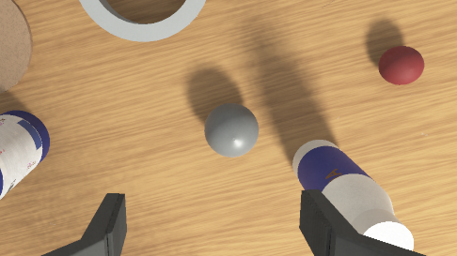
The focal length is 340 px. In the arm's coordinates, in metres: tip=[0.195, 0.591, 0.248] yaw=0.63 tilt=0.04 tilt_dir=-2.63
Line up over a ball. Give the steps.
Ball: pixel (231, 129)
Spot straight below the gripper: (204, 107)
Error right in the image ≈ 0.019 m
Error up in the image ≈ -0.006 m
Image right, in the arm's axes = (cos(yaw), sin(yaw)) = (cos(0.63), sin(0.63)) = (0.808, 0.589)
Image up, in the arm's axes = (-sin(yaw), cos(yaw)) = (-0.589, 0.808)
Move = error right × image right + error up × image up = 0.019 × (0.808, 0.589) + (-0.006) × (-0.589, 0.808) = (0.019, 0.006) m
Target = tip + move = (0.195, 0.591) + (0.019, 0.006) = (0.214, 0.597) m
Length of the move = √(0.019² + 0.006²) = 0.01992 m
Already lined up (within 0.02 m)? 0.01992 < 0.02, so yes
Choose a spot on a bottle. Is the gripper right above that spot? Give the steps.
Bottle: pixel (350, 191)
Spot straight below the gripper: (204, 107)
Error right in the image ≈ 0.089 m
Error up in the image ≈ -0.034 m
Image right, in the arm's axes = (cos(yaw), sin(yaw)) = (cos(0.63), sin(0.63)) = (0.808, 0.589)
Image up, in the arm's axes = (-sin(yaw), cos(yaw)) = (-0.589, 0.808)
Move = error right × image right + error up × image up = 0.089 × (0.808, 0.589) + (-0.034) × (-0.589, 0.808) = (0.092, 0.025) m
Target = tip + move = (0.195, 0.591) + (0.092, 0.025) = (0.287, 0.616) m
Length of the move = √(0.092² + 0.025²) = 0.095 m
Lined up (within 0.02 m)? 0.095 ≥ 0.02, so no
